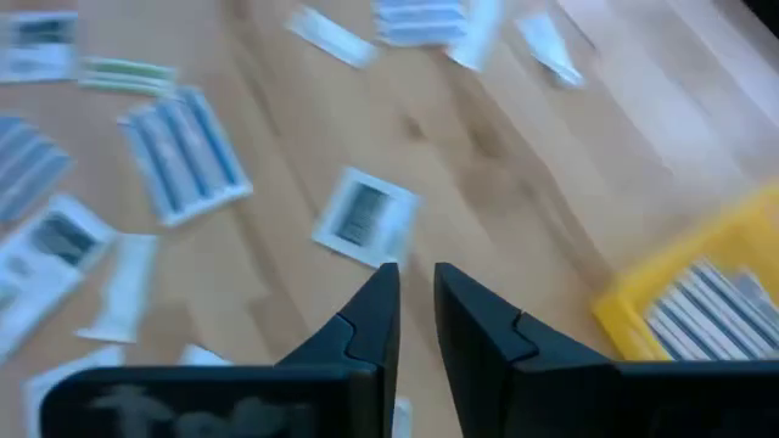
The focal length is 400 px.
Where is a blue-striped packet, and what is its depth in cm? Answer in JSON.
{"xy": [192, 174], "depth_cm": 24.7}
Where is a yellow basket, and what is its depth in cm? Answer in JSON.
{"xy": [737, 241], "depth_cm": 24.0}
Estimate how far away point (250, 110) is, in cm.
26.1
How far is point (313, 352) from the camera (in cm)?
6.1
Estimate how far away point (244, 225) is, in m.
0.239
